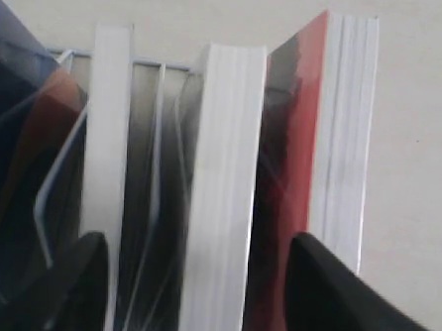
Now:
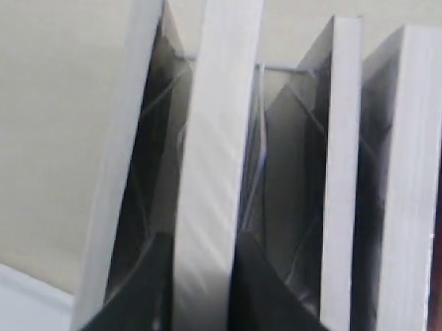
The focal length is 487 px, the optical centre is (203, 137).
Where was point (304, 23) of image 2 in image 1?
[164, 6]
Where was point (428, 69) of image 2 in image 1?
[238, 100]
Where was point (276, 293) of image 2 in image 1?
on the gripper
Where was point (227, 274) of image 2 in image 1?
moved
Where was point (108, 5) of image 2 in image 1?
out of view
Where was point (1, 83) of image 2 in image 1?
out of view
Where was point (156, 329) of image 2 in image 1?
on the gripper
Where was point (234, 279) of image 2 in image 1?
on the gripper
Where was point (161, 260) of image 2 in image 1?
on the gripper
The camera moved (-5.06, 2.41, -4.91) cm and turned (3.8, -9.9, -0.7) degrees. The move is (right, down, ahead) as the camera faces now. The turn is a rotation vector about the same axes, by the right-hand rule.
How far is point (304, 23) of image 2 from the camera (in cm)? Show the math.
Same point in image 1: (164, 6)
Lens distortion: small
Without the rotation = (164, 6) rotated by (-3.8, 9.9, 0.7) degrees = (250, 40)
Parallax in x = 250 − 304 = -54 px
Pixels from centre = 250 − 203 = 47 px
Depth = (focal length × move right − pixels from centre × move ahead) ÷ parallax = (487 × (-5.06) − 47 × (-4.91)) ÷ (-54) = (-2464.22 − (-230.77)) ÷ (-54) = -2233.45 ÷ (-54) = 41.4 cm
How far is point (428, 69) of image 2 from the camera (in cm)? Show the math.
Same point in image 1: (238, 100)
Lens distortion: small
Without the rotation = (238, 100) rotated by (-3.8, 9.9, 0.7) degrees = (325, 133)
Parallax in x = 325 − 428 = -103 px
Pixels from centre = 325 − 203 = 122 px
Depth = (focal length × move right − pixels from centre × move ahead) ÷ parallax = (487 × (-5.06) − 122 × (-4.91)) ÷ (-103) = (-2464.22 − (-599.02)) ÷ (-103) = -1865.2 ÷ (-103) = 18.1 cm
